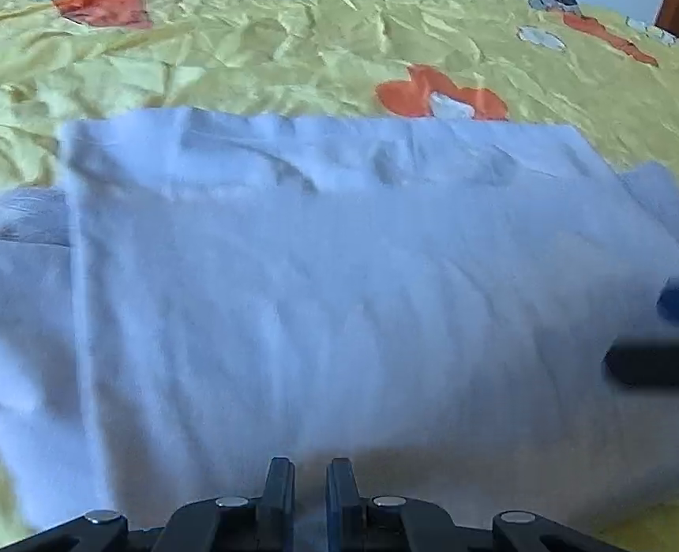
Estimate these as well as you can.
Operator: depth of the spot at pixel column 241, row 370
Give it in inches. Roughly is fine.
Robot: 7
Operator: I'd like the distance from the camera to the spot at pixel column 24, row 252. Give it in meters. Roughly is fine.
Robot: 0.20
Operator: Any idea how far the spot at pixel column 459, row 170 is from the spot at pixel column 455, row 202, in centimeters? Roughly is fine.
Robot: 4
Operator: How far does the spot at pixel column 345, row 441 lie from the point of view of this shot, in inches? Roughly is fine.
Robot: 7
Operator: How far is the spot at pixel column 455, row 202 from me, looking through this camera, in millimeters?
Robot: 285
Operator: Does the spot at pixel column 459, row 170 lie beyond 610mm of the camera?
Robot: No.
